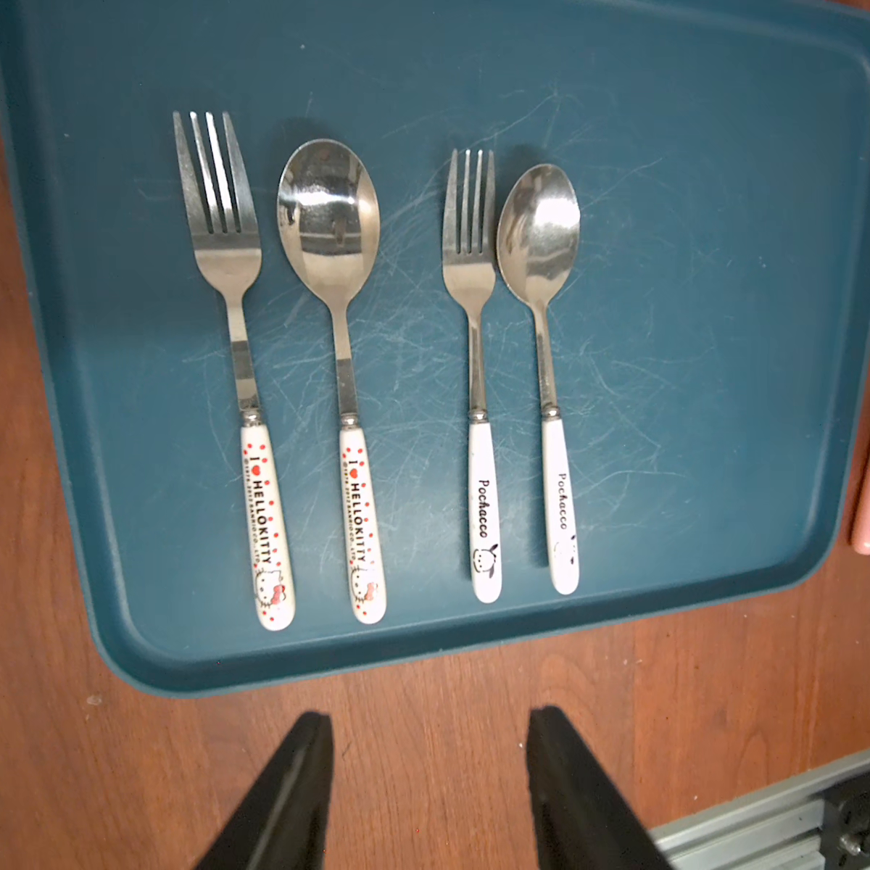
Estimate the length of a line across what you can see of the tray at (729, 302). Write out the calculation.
Real size ≈ 38.4 cm
Opposite edges: (40, 349), (869, 349)
Size in pixels = 869 - 40 = 829 px
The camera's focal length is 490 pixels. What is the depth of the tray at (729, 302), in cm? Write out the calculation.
Distance from the camera = focal length * real size / size in pixels = 490 * 38.4 / 829 = 22.7 cm
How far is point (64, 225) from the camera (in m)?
0.167
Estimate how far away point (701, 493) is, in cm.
26.3
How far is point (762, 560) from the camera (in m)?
0.287
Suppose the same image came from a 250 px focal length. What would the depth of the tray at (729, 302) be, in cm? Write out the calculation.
Distance from the camera = focal length * real size / size in pixels = 250 * 38.4 / 829 = 11.6 cm
